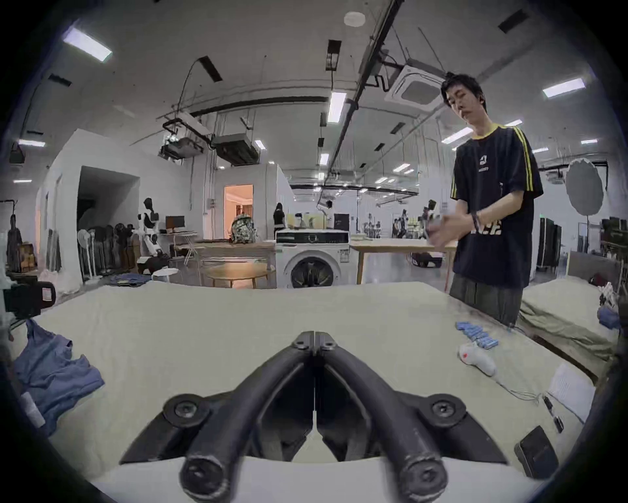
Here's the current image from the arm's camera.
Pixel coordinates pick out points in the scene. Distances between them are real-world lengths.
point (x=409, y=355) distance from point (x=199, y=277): 1.98 m
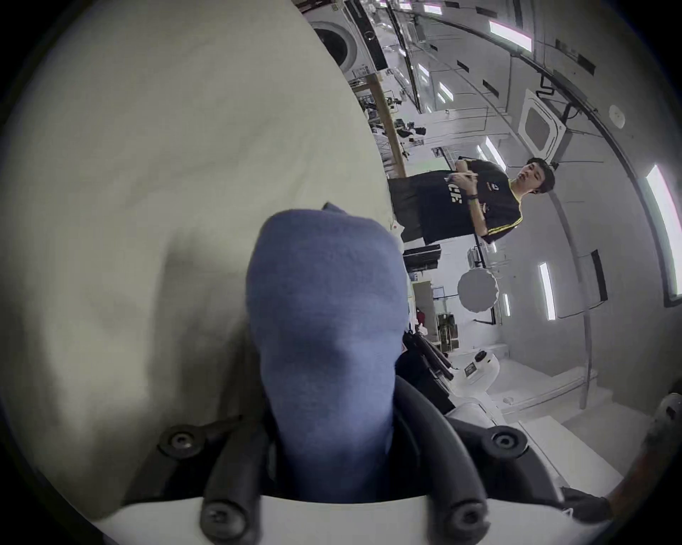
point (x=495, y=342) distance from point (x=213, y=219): 9.50 m
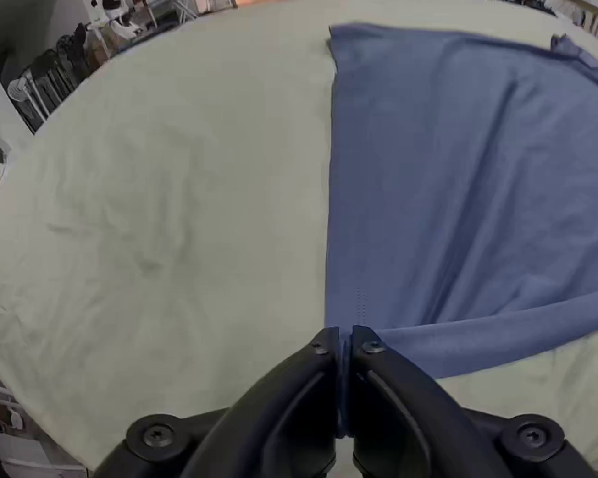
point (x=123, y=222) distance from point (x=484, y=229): 0.29 m
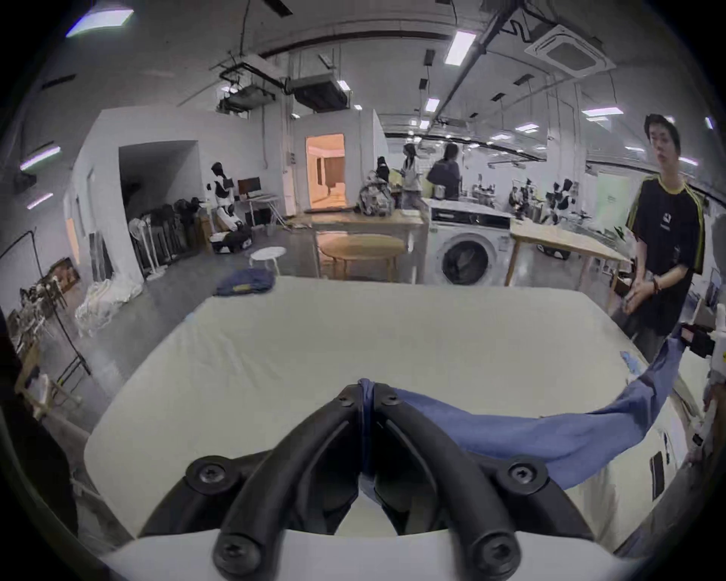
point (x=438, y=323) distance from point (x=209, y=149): 5.41 m
